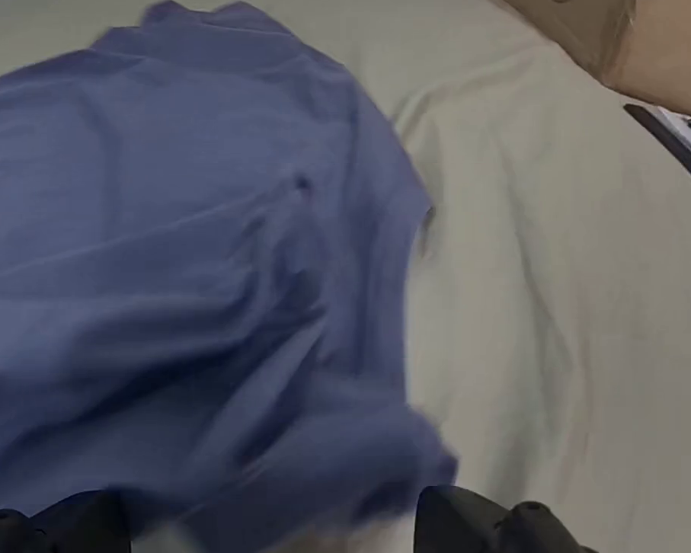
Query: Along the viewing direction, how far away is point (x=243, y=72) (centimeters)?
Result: around 26.9 centimeters
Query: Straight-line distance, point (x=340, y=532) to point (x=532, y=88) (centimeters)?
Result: around 37.4 centimeters
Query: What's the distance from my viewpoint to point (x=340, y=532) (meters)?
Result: around 0.157 meters
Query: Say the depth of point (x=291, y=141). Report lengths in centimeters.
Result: around 23.1 centimeters
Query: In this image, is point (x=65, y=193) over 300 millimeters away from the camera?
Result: no
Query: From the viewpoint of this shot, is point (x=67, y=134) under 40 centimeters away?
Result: yes
